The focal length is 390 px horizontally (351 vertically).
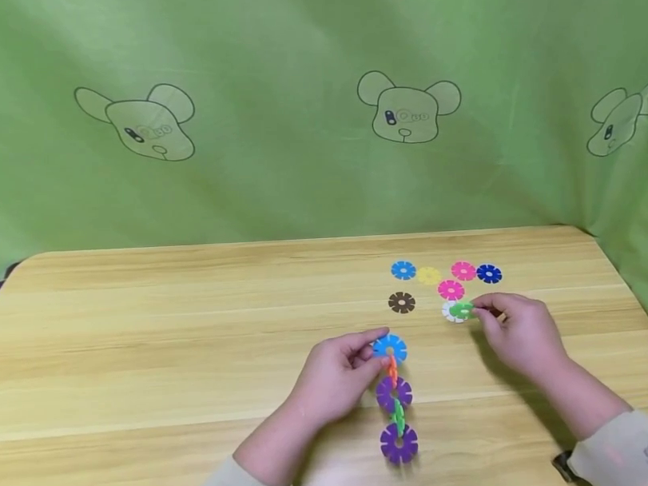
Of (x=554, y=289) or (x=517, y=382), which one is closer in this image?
(x=517, y=382)

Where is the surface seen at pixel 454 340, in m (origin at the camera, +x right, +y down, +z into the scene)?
(0.192, 0.159, 0.551)

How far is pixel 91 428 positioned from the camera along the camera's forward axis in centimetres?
50.5

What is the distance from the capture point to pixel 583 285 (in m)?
0.598

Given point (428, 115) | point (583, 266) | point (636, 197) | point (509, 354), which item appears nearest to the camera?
point (509, 354)

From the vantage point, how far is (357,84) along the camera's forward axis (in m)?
0.446

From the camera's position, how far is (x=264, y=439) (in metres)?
0.373

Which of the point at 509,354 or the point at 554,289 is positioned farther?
the point at 554,289

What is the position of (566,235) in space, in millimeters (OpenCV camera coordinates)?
(454, -15, 675)

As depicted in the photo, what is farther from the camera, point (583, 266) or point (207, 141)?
point (583, 266)

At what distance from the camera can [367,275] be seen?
64.0 centimetres

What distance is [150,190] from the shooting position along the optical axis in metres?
0.582

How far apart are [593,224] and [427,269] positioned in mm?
320

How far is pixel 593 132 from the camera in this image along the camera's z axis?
48.3cm

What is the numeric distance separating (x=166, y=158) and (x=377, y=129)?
27.7 cm

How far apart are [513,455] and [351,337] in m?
0.251

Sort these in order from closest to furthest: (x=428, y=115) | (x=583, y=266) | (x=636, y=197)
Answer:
(x=428, y=115), (x=636, y=197), (x=583, y=266)

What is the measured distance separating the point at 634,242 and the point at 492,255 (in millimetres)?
217

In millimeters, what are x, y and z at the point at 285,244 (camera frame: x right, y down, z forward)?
(-65, 2, 688)

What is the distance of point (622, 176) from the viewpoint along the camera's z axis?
0.554 m

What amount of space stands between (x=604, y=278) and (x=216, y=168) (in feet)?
2.130

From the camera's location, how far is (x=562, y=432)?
1.496 feet

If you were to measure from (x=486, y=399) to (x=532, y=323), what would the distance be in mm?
156
